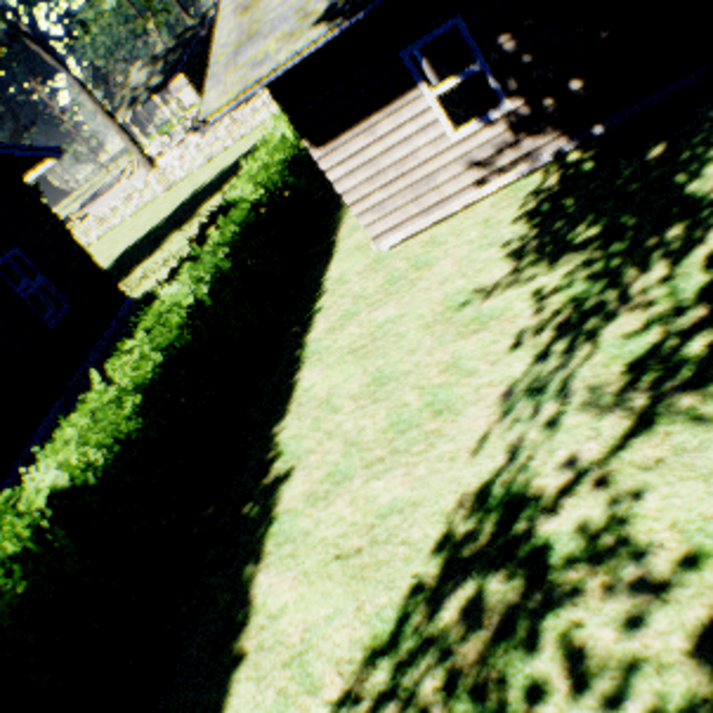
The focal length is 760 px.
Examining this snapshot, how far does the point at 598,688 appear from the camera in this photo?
467 cm

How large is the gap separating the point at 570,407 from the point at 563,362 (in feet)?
2.40

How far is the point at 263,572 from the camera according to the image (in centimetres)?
778

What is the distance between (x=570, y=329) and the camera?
7875 millimetres

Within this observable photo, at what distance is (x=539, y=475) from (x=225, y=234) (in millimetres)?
8759

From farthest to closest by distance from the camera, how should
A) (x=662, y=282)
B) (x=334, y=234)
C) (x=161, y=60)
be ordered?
(x=161, y=60) > (x=334, y=234) > (x=662, y=282)

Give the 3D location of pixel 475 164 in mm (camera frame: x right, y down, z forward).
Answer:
(1912, -3083, 11976)

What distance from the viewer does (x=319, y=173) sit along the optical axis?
65.9ft

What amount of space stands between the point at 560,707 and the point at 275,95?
389 inches

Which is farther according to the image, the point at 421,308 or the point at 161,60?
the point at 161,60

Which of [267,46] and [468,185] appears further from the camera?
[468,185]

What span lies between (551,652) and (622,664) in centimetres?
51

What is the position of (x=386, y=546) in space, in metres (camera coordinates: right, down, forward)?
(0.27, 1.73, 6.93)

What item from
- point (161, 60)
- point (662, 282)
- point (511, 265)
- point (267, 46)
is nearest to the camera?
point (662, 282)

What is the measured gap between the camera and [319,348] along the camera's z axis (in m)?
11.5

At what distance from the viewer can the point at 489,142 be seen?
1174 centimetres

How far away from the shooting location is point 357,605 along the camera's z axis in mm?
6547

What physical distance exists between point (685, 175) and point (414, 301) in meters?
3.86

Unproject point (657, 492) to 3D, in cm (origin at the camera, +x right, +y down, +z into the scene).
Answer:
(222, 99, 555)

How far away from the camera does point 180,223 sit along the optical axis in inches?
1190

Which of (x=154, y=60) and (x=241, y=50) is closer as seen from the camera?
(x=241, y=50)

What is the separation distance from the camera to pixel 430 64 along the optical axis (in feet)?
68.2

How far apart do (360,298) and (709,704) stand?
8.63m
